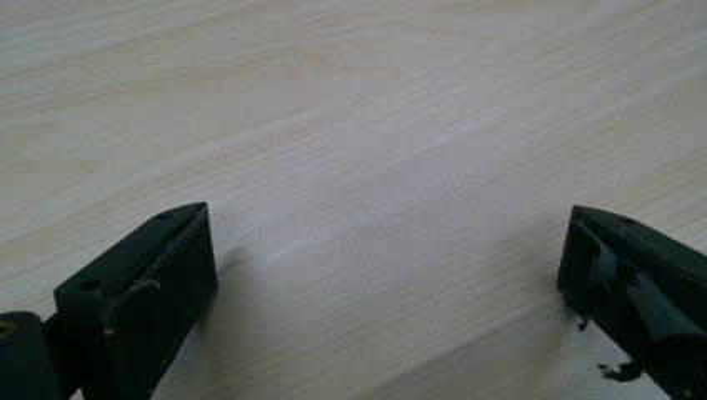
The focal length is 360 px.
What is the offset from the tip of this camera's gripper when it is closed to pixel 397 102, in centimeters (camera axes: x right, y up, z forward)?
(0.6, 4.2, 1.5)

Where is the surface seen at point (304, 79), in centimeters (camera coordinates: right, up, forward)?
(-1.8, 4.5, 13.3)

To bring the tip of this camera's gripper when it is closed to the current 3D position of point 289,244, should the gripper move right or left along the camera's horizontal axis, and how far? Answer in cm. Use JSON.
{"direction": "left", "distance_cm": 2.8}

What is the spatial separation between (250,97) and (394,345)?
3.77 inches

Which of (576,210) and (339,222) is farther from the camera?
(339,222)

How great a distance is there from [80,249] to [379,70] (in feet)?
0.373

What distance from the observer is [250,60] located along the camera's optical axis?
138mm

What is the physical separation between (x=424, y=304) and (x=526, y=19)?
0.124 meters

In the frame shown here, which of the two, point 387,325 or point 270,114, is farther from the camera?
point 270,114

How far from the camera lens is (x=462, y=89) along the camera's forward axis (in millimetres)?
131

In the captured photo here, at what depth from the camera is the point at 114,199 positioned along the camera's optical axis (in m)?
0.113

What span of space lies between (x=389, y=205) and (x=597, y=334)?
65 mm

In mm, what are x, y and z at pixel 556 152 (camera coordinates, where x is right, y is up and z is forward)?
(67, 16, 119)

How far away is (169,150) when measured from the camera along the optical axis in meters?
0.120

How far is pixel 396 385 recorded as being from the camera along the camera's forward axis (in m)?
0.090

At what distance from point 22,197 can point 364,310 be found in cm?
11.3

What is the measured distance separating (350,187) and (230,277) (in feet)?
0.145

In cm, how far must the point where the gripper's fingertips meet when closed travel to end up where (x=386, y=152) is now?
2.4

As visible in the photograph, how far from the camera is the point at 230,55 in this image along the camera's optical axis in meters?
0.139

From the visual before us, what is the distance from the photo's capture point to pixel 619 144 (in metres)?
0.120

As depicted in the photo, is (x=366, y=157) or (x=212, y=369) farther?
(x=366, y=157)

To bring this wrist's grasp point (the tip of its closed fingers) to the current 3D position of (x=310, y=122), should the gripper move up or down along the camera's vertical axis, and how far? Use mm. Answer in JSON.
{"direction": "up", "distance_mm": 34}

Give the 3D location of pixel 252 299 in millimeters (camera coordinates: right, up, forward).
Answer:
(-28, -27, 100)

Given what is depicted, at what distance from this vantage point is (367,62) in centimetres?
13.7

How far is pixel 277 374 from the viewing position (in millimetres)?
92
